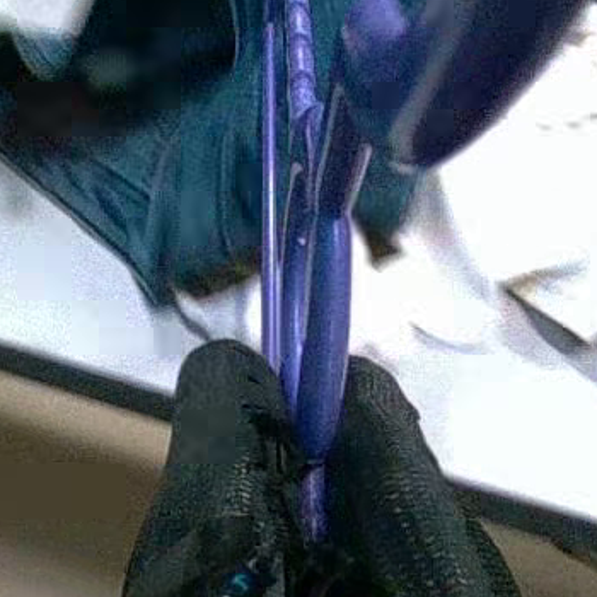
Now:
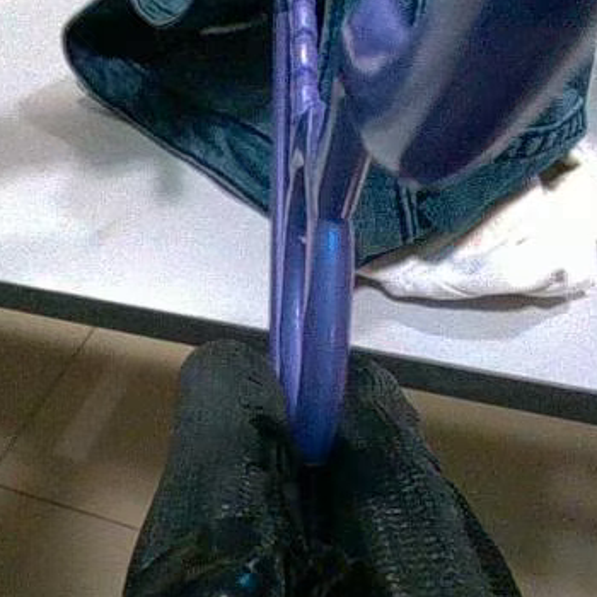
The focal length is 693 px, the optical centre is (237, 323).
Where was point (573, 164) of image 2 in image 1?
[399, 249]
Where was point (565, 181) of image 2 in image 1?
[391, 262]
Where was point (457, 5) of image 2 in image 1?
on the gripper
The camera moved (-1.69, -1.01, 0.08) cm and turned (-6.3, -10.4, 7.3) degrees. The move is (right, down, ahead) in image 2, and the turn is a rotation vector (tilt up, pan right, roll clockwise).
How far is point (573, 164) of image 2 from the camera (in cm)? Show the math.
In image 1: (399, 249)
Lens distortion: small
With the camera's turn undone = (399, 249) rotated by (6.3, 10.4, -7.3) degrees = (527, 133)
Shift in x = 527 - 573 = -46 px
Pixels from centre = 527 - 237 = 290 px
Depth = (focal length · move right - pixels from centre · move ahead) / shift = (693 · (-1.69) - 290 · 0.08) / (-46) = (-1171.17 - 23.2) / (-46) = -1194.37 / (-46) = 26.0 cm
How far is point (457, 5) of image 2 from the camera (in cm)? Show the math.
In image 1: it moves with the camera, so can't triangulate
Depth ≈ 4.5 cm
